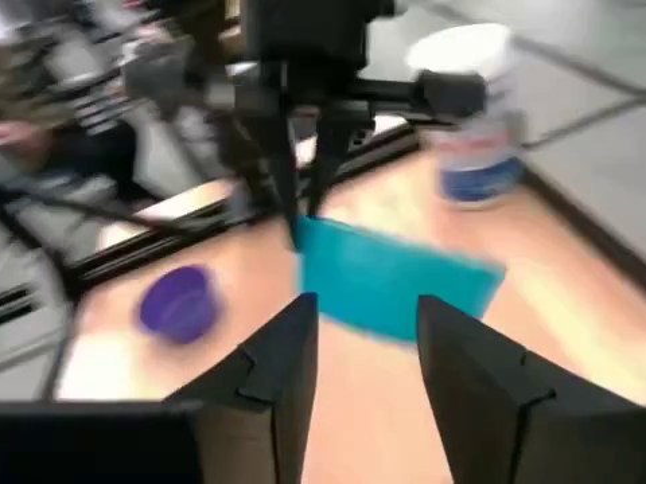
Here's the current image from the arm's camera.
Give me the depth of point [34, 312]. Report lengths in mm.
It's roughly 776 mm from the lens.
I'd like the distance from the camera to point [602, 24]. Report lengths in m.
It's 2.529 m away.
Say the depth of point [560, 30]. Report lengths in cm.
263.7 cm.
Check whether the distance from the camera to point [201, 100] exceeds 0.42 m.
No
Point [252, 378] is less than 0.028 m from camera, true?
No
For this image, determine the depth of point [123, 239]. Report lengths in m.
Point [123, 239] sits about 0.797 m away.
